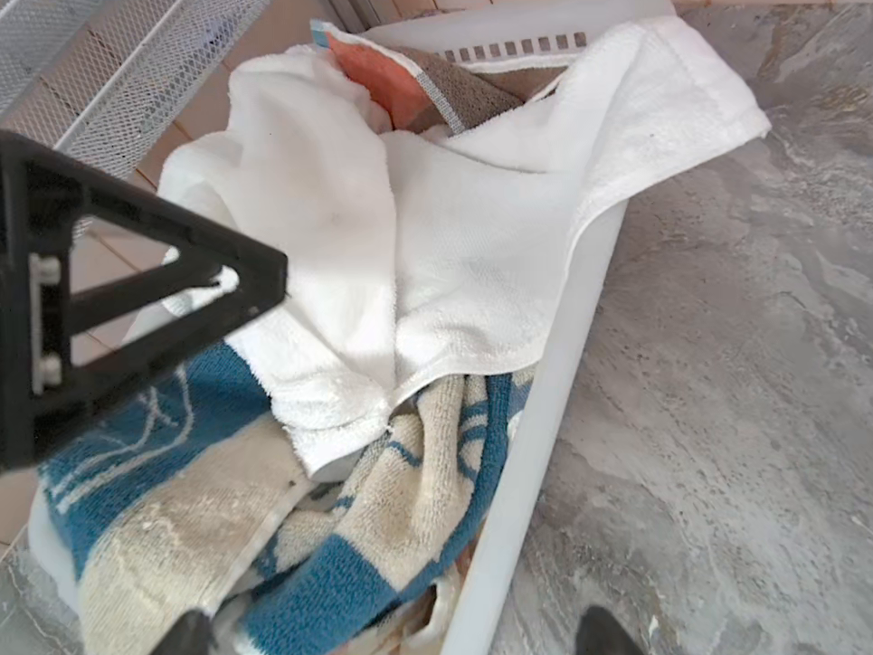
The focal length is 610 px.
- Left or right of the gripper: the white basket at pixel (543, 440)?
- I'm going with right.
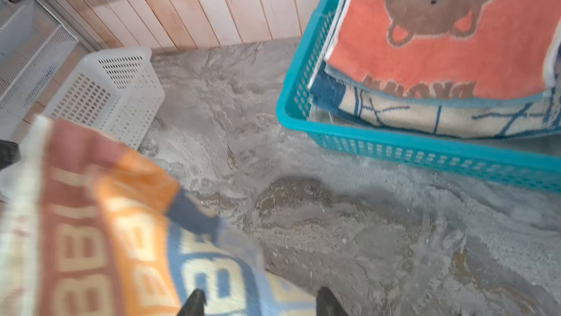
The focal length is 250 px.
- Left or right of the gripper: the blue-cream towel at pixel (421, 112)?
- I'm going with right.
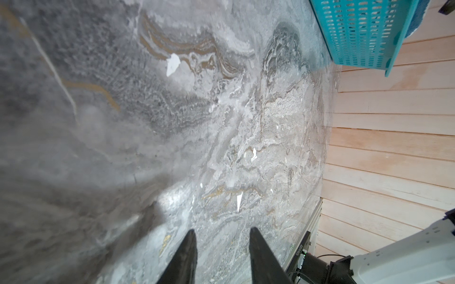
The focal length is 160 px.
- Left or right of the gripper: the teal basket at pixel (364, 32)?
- I'm going with right.
